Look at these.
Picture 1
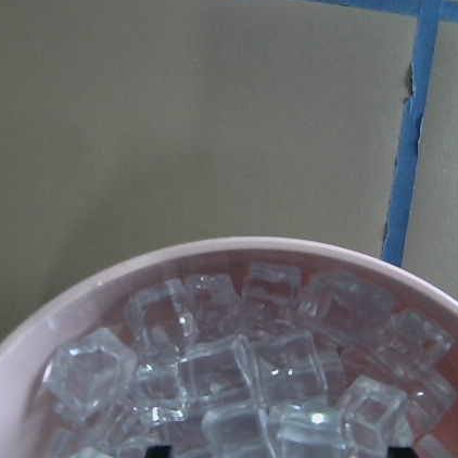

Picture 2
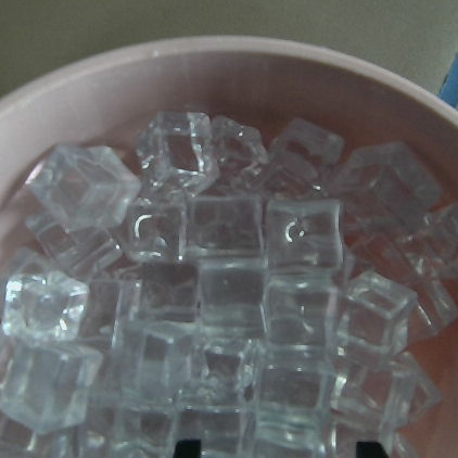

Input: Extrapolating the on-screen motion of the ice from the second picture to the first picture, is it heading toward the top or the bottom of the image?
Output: the bottom
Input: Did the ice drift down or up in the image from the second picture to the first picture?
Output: down
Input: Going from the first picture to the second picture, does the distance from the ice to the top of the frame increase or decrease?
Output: decrease
